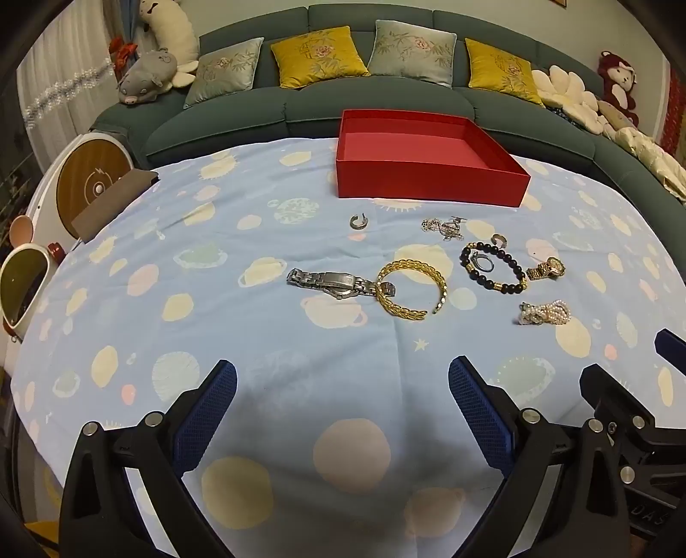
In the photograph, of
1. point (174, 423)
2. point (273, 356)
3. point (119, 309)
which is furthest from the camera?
point (119, 309)

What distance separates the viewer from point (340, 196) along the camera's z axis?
0.972 ft

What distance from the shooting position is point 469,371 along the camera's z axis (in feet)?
0.288

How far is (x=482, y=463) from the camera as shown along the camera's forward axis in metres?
0.124

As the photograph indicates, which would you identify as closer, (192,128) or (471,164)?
(471,164)

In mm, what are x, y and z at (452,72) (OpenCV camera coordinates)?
(546, -1086, 925)

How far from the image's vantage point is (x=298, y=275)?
0.223 m

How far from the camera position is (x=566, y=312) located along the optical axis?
0.183 metres

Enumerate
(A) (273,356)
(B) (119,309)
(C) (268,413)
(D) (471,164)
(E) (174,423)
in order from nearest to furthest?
(E) (174,423), (C) (268,413), (A) (273,356), (B) (119,309), (D) (471,164)

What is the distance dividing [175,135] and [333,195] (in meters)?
1.035

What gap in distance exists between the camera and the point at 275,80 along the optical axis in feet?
3.345

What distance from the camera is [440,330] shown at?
0.617 ft

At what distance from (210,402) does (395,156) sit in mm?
398

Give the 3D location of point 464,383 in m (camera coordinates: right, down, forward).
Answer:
(0.045, 0.035, 0.088)

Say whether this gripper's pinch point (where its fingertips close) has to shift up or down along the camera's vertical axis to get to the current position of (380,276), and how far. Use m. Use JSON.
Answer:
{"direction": "up", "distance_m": 0.045}

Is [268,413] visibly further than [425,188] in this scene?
No

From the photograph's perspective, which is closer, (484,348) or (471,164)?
(484,348)

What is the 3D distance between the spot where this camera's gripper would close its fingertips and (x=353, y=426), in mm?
54

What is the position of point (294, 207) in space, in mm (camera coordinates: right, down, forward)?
(-59, -95, 296)

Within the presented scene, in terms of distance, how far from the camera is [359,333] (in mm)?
190

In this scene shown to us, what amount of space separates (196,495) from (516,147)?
1243mm

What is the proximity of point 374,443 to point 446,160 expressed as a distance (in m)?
0.397

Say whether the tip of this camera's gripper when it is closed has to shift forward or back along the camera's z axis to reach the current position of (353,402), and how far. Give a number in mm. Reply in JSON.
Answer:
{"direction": "forward", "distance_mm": 28}

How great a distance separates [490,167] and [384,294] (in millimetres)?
315

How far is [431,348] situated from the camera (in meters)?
0.179

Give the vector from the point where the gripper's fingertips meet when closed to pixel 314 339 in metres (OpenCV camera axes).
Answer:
(-0.022, 0.002, 0.058)

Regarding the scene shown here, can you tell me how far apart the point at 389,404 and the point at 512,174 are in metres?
0.284
